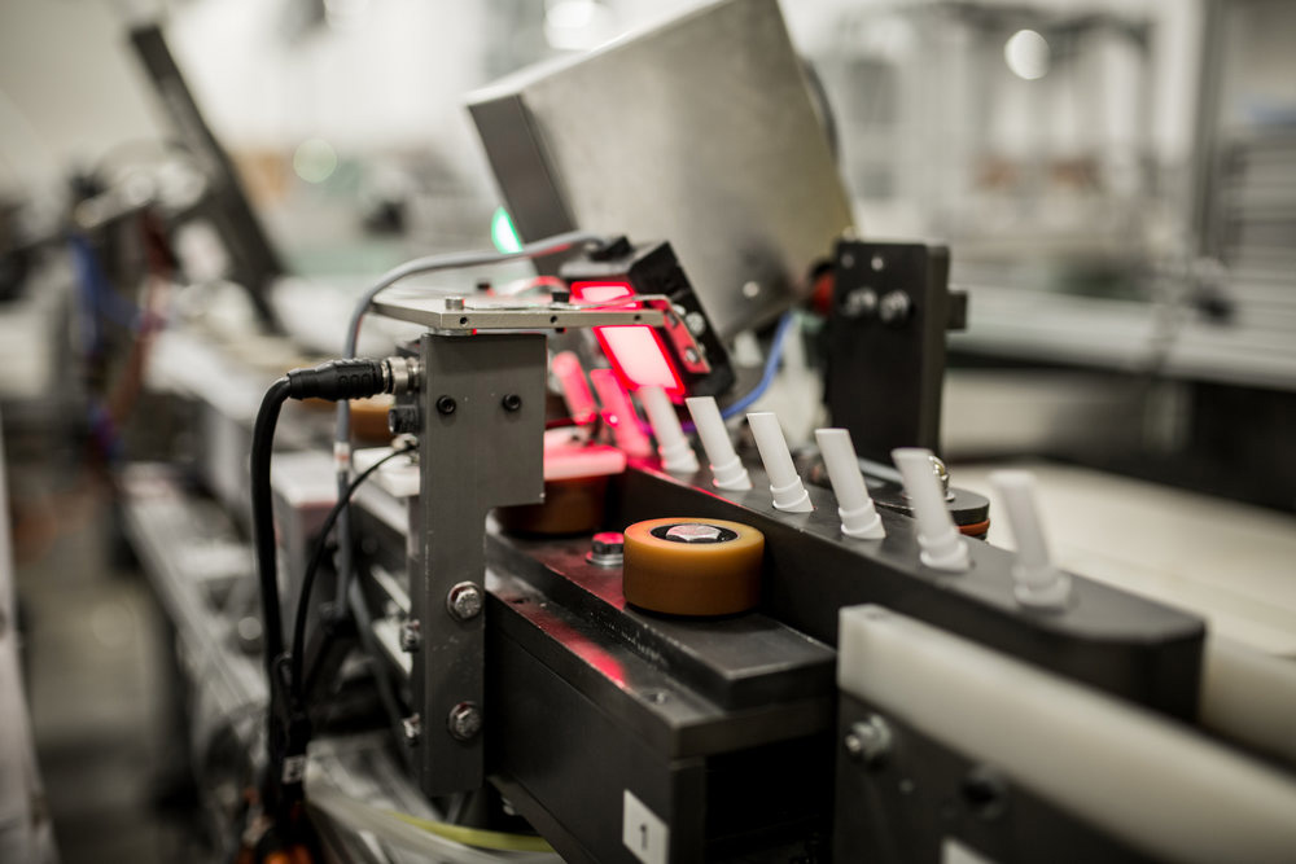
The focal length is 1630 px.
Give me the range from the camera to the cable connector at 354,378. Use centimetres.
58.1 cm
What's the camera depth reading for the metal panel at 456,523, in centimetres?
58.1 cm
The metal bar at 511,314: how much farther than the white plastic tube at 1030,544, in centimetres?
9.0 cm
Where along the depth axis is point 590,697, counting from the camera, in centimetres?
54.5 cm
